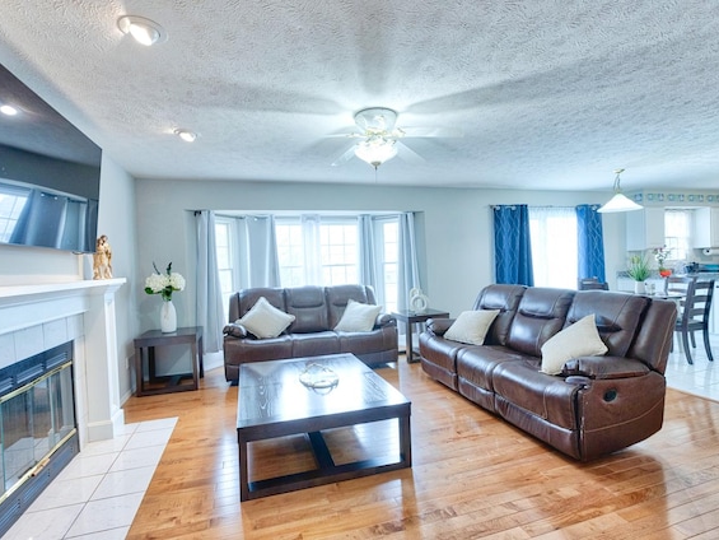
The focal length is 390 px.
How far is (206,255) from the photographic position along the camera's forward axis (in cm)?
474

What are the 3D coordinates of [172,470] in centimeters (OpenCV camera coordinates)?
(-118, 126, 244)

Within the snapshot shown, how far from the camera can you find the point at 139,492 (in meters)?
2.21

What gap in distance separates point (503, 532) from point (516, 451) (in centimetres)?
84

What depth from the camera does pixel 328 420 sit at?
2.24 meters

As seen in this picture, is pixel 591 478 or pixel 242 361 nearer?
pixel 591 478

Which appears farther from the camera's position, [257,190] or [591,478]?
[257,190]

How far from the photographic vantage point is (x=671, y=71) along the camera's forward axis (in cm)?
224

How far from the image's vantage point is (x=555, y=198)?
6285 millimetres

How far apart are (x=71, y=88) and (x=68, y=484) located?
232 centimetres

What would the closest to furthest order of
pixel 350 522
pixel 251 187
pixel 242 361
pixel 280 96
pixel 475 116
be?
1. pixel 350 522
2. pixel 280 96
3. pixel 475 116
4. pixel 242 361
5. pixel 251 187

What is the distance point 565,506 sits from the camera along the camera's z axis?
199 cm

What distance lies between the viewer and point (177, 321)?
15.2 ft

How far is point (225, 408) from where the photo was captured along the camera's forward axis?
3501 millimetres

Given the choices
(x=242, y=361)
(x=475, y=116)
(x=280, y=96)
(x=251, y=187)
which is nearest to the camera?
(x=280, y=96)

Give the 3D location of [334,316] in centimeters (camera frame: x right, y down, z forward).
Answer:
(-32, 59, 490)

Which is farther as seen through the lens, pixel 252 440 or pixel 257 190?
pixel 257 190

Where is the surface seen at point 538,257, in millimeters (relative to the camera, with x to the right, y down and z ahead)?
(2843, -189, 6227)

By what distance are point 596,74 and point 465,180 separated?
2.98 m

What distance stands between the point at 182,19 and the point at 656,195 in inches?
286

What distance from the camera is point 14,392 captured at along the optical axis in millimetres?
2073

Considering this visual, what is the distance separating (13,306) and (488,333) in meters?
3.62

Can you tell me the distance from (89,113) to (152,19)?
1.36m
